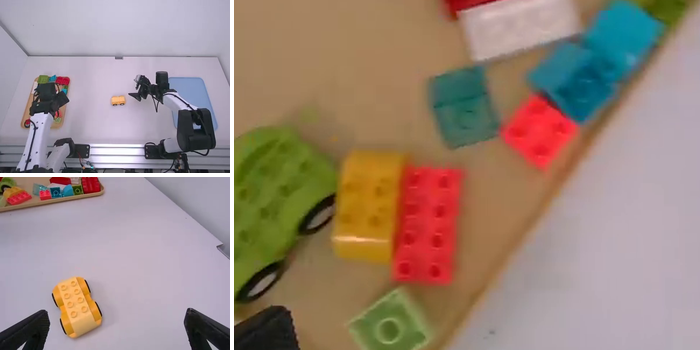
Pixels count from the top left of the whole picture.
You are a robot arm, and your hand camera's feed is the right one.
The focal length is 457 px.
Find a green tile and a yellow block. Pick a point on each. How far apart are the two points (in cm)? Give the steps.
Green tile: at (391, 330), depth ≈ 23.7 cm
Yellow block: at (369, 208), depth ≈ 24.6 cm
Difference across the image ≈ 6.5 cm
Depth difference = 24.6 − 23.7 = 0.9 cm
Distance = √(difference across the image² + depth difference²) = √(6.5² + 0.9²) = 6.6 cm
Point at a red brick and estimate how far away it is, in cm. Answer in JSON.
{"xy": [427, 230], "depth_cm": 25.4}
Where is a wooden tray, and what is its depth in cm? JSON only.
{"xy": [354, 8], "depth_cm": 28.2}
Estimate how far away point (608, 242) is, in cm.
26.3
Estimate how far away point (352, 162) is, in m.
0.254
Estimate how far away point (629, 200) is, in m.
0.266
